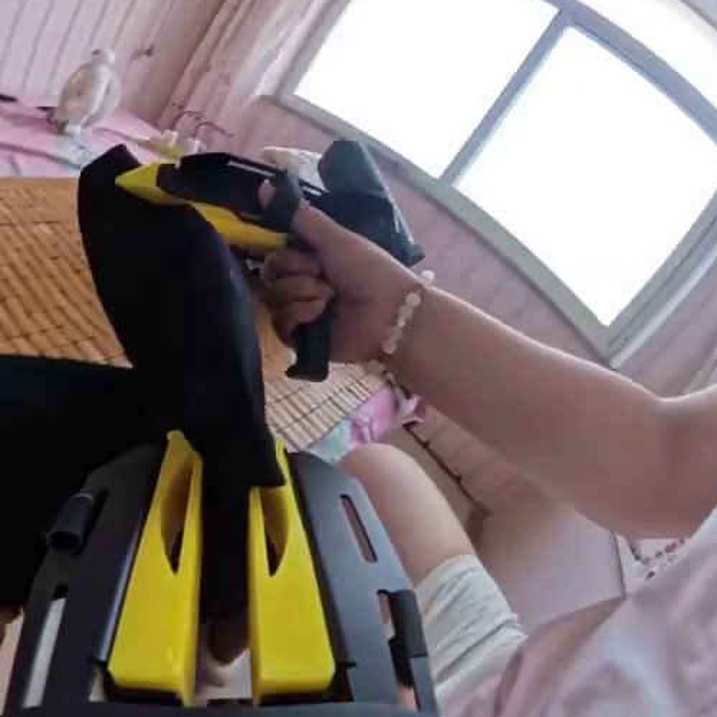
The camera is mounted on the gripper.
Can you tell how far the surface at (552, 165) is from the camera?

212.2 centimeters

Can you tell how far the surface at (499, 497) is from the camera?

235.1 centimeters

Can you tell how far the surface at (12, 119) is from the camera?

109.5 centimeters

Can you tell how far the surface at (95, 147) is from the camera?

127.8 centimeters

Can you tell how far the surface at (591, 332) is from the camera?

208.3 centimeters

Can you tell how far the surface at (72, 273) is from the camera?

64.7 centimeters

